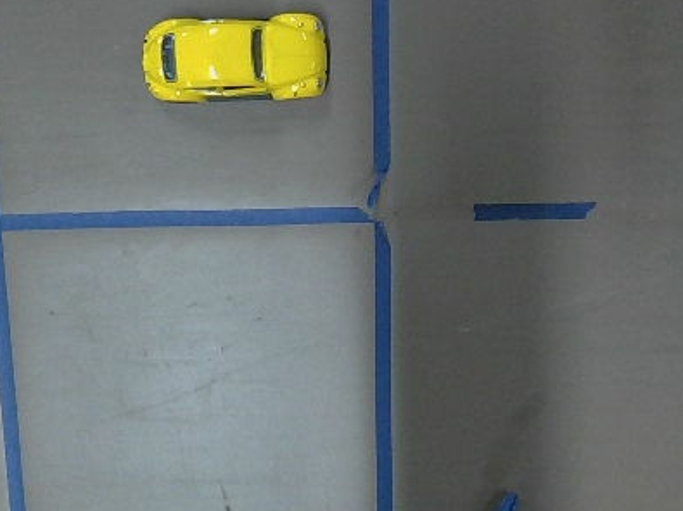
gripper aperture needed for the yellow beetle car @ column 199, row 61? I need it in inches. Use a full sentence.
Side to side, the width of the yellow beetle car @ column 199, row 61 is about 1.7 in.
Looking at this picture, how long is the yellow beetle car @ column 199, row 61? I need it in inches. Use a full sentence.
Judging from the image, the yellow beetle car @ column 199, row 61 is about 4.1 in long.
